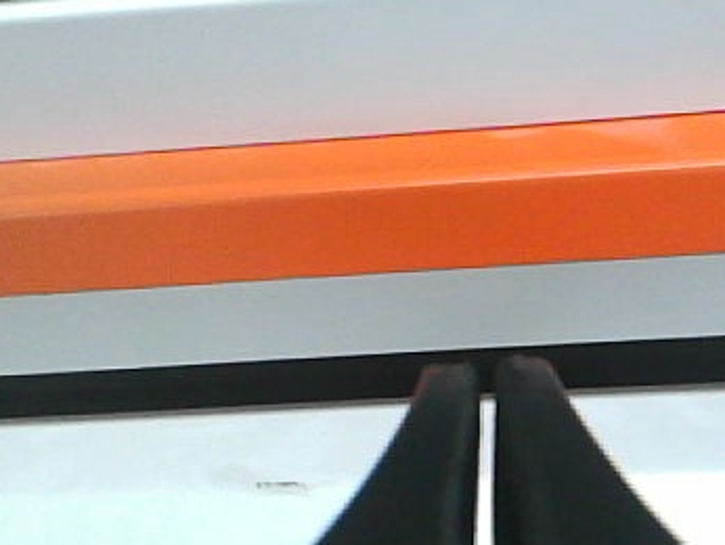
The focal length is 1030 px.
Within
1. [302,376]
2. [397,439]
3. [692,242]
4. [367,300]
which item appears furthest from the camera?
[302,376]

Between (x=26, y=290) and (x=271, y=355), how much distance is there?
0.202 ft

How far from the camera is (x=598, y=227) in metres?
0.233

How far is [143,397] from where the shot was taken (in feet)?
0.954

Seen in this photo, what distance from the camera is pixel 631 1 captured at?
220mm

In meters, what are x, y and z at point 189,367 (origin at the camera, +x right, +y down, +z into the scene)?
(-0.048, 0.027, 0.304)

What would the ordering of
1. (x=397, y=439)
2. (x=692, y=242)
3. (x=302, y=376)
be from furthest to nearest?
(x=302, y=376), (x=692, y=242), (x=397, y=439)

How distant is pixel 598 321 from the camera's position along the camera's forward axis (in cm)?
25.9

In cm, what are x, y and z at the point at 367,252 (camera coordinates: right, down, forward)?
(0.2, -0.5, 24.6)

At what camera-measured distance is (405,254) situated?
0.245m

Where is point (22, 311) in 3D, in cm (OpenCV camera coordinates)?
(-8.4, 0.9, 27.4)

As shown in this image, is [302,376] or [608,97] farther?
[302,376]

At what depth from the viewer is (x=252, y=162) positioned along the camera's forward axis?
0.252 meters

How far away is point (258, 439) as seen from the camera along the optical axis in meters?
0.269

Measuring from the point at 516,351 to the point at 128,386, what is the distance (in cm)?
10.4

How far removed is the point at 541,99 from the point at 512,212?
0.094 ft

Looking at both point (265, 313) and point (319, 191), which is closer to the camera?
point (319, 191)

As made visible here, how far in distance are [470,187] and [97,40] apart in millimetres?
92

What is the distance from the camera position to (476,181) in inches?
9.09

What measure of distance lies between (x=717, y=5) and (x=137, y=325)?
0.530 feet

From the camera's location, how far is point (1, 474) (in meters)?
0.277

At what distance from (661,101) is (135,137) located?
0.418 feet
